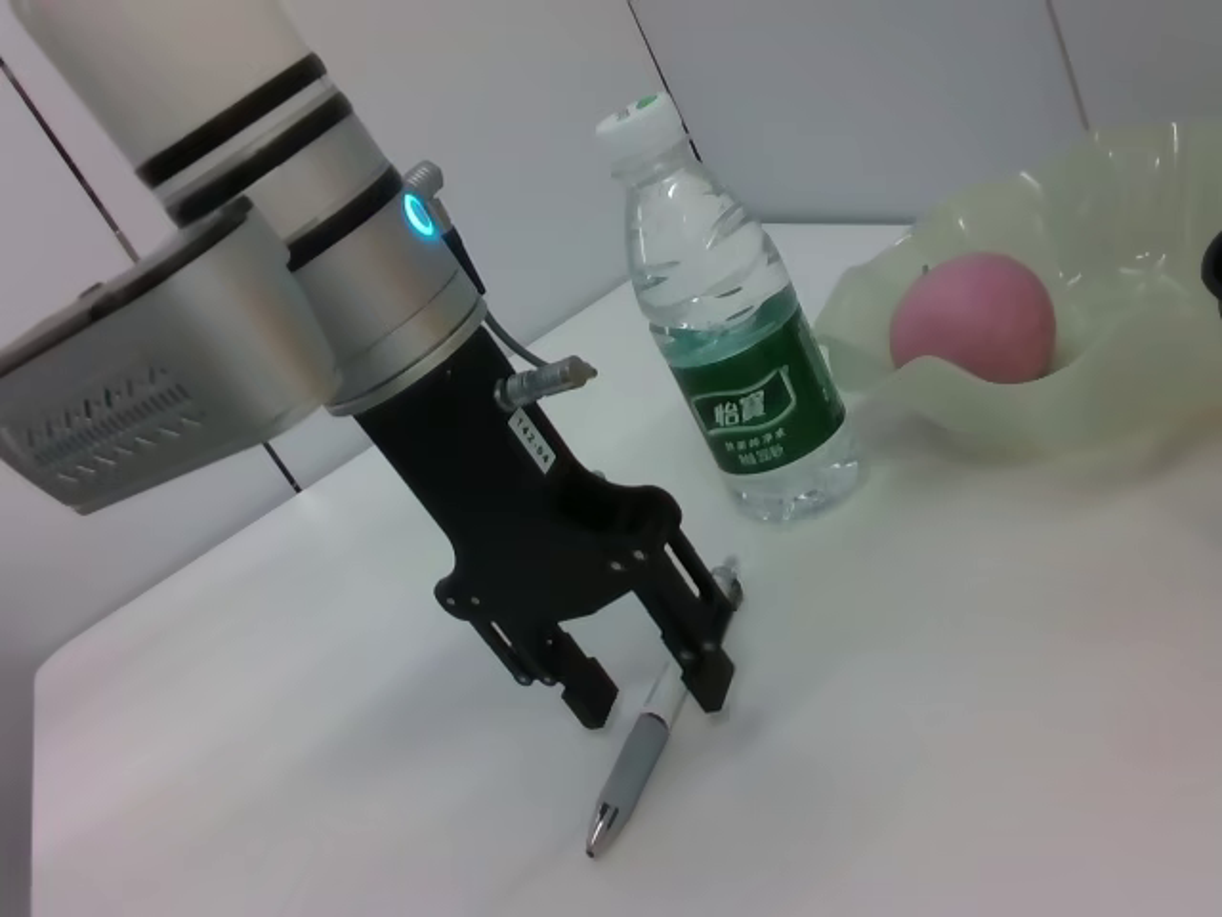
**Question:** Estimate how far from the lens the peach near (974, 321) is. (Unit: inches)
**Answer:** 18.3 in

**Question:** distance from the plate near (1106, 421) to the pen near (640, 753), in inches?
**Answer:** 8.2 in

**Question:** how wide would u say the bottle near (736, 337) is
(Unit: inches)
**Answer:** 2.3 in

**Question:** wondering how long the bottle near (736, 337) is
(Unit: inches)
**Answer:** 7.1 in

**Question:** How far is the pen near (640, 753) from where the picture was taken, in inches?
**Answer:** 15.3 in

